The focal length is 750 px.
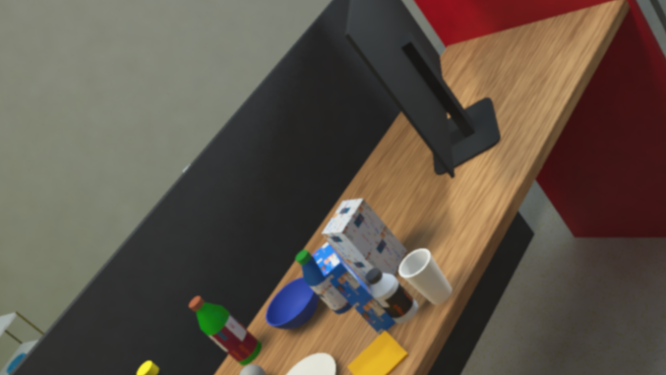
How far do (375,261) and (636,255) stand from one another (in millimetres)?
1216

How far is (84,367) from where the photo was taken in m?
1.689

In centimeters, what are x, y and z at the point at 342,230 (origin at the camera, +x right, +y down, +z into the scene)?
(1.9, 8.3, 144.0)

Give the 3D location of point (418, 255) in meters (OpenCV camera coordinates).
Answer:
(0.157, 0.124, 1.365)

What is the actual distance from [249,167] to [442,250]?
0.692 meters

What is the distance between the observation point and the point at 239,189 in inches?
77.21

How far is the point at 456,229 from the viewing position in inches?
58.87

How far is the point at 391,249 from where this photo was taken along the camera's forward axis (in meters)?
1.518

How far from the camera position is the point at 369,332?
143.1cm

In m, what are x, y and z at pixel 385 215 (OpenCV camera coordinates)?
(0.120, 0.063, 1.716)

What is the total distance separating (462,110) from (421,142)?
7.13 inches

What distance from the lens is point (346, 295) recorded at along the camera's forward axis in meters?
1.352

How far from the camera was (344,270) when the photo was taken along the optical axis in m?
1.333

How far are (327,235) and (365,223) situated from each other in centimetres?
7.9

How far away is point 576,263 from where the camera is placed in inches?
97.29

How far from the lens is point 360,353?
1.388 meters

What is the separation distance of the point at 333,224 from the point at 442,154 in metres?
0.255
